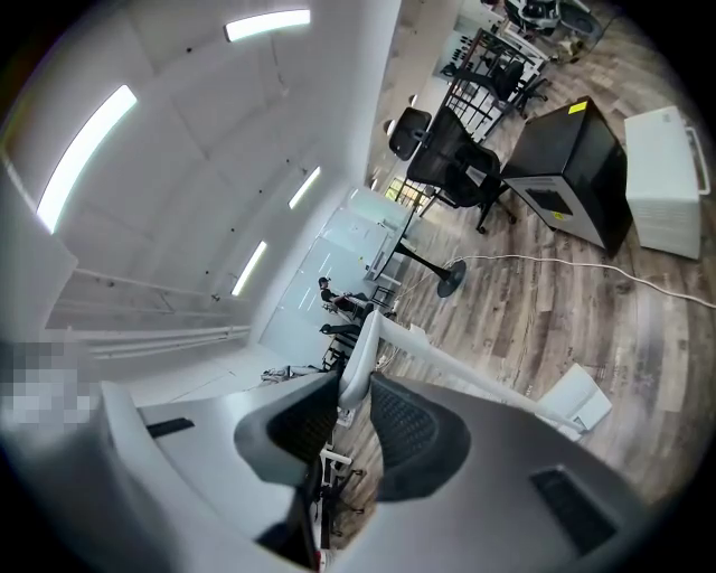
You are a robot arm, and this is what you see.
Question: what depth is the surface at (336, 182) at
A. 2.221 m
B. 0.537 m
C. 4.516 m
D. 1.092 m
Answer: C

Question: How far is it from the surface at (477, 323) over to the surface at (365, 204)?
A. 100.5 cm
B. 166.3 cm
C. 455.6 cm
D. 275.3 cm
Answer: C

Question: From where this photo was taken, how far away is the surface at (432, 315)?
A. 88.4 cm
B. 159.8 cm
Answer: B

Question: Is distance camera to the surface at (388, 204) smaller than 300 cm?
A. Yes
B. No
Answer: B

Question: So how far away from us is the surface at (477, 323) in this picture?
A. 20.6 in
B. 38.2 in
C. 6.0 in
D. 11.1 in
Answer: B

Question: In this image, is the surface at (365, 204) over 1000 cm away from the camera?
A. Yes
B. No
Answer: B

